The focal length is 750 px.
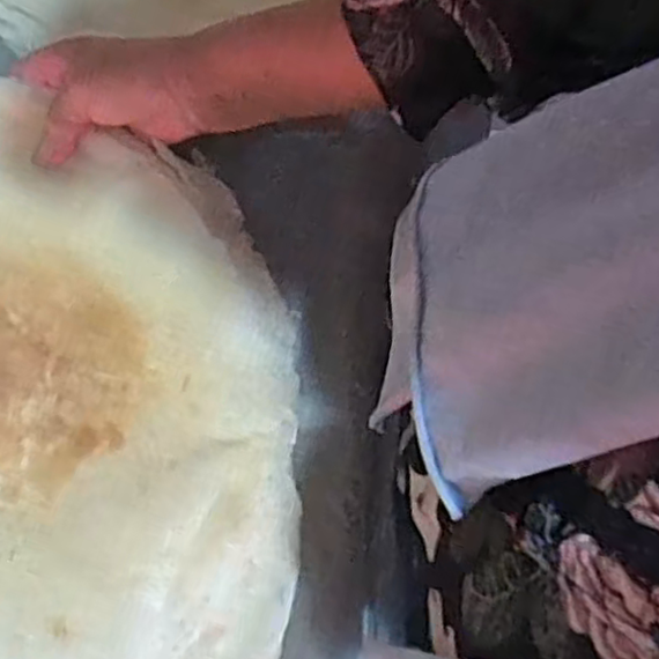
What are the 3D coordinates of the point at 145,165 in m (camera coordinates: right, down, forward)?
(-0.108, -0.095, 0.417)

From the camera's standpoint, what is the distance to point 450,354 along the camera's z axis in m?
0.300

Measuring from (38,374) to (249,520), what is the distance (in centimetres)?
14.4

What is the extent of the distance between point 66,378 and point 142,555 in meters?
0.106

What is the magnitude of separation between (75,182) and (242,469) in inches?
7.52

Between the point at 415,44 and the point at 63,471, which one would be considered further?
the point at 63,471

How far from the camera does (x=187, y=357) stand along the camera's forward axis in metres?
0.435

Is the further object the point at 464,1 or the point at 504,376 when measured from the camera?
the point at 464,1

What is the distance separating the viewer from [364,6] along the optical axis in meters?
0.364

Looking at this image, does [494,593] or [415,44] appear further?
[415,44]

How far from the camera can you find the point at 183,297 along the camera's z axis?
434 mm

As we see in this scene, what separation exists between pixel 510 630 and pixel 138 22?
0.414m

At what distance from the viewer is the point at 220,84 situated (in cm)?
39.1

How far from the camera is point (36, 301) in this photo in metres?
0.417

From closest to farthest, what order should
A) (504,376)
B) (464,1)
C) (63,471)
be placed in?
(504,376) → (464,1) → (63,471)

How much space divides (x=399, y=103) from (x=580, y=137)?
0.462 ft

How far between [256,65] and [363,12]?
0.064 m

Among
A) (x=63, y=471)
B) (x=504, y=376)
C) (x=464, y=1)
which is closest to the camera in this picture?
(x=504, y=376)

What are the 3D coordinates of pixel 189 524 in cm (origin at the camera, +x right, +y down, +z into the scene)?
(-7.7, 10.3, 40.7)

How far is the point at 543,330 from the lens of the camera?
0.252m

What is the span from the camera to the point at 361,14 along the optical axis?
36.4 centimetres

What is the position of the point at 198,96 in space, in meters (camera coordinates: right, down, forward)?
(-0.072, -0.128, 0.393)

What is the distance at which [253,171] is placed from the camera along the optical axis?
18.99 inches
